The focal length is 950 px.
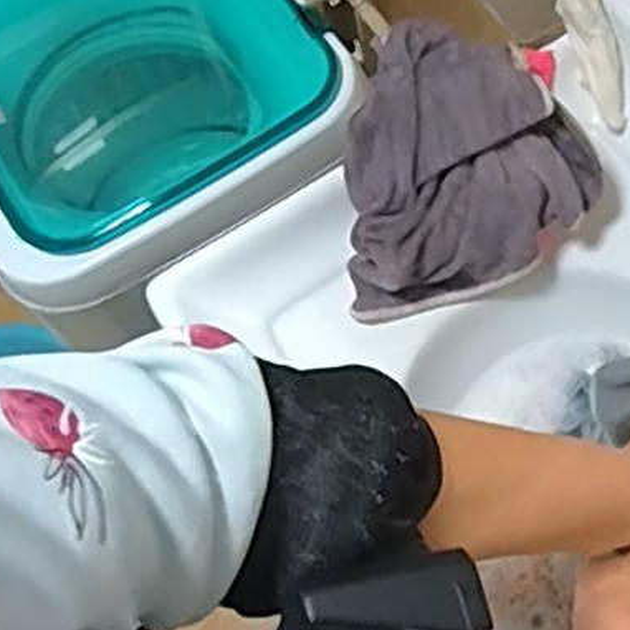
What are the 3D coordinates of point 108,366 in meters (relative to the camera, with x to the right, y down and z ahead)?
(-0.063, 0.015, 0.312)

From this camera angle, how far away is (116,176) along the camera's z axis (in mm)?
1298

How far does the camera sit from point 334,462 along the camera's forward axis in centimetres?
33.1

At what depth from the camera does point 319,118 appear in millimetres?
906

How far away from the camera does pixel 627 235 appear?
30.84 inches

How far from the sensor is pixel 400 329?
0.773 m

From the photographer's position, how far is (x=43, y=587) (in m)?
0.261

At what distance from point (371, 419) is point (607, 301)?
1.618 ft

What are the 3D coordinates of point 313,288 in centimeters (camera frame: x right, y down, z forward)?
(0.1, -2.3, 78.3)

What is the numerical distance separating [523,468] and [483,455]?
0.021 meters

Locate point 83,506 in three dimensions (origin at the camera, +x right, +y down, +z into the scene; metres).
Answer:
(-0.060, 0.050, 0.274)

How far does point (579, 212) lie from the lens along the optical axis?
0.711 m

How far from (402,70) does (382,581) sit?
457 mm

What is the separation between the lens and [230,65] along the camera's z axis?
1.223 metres

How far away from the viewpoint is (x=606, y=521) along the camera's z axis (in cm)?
42.1

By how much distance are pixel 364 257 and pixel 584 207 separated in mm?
177
